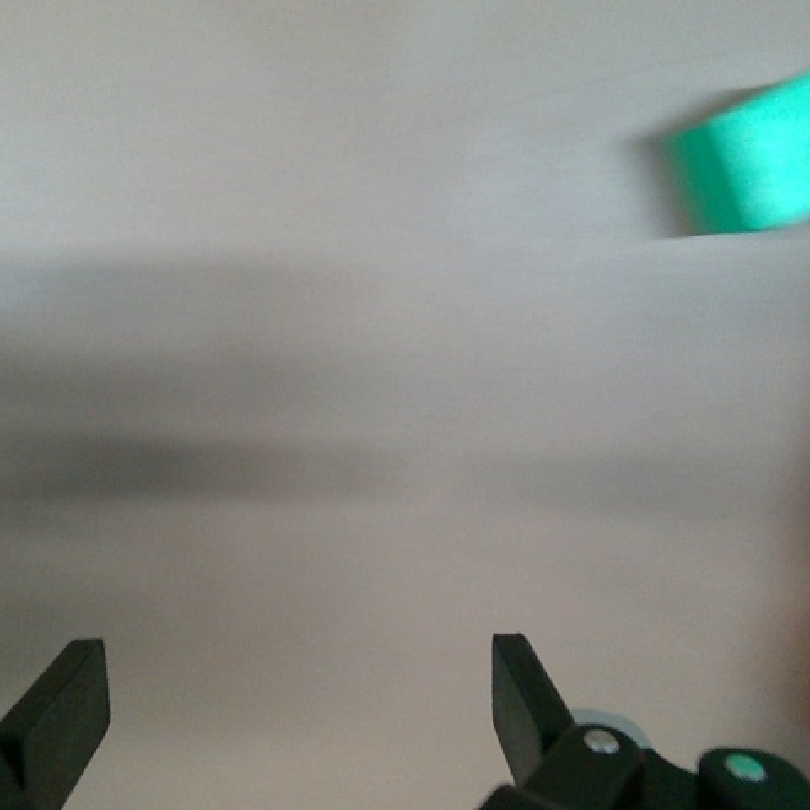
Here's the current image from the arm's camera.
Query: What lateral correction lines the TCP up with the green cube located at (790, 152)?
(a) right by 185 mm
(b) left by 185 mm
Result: (a) right by 185 mm
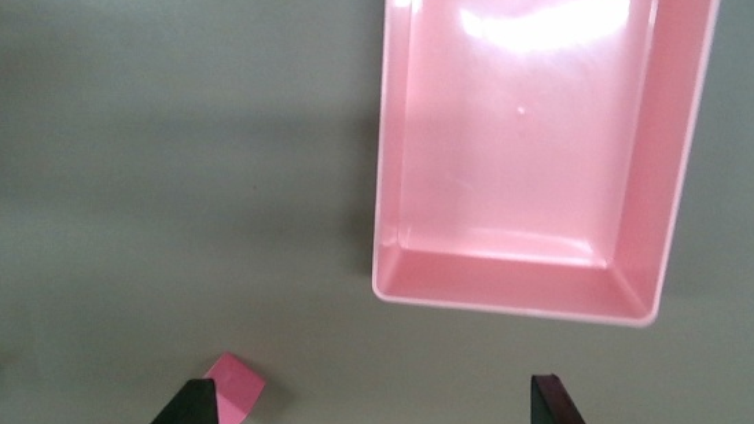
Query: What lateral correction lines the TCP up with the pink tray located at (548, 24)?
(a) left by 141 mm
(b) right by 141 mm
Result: (b) right by 141 mm
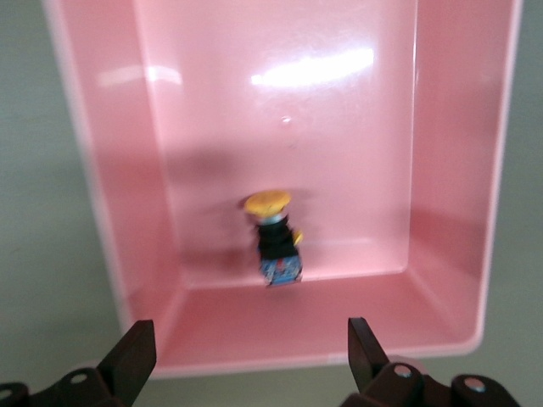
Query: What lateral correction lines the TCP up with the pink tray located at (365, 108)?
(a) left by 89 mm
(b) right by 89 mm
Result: (b) right by 89 mm
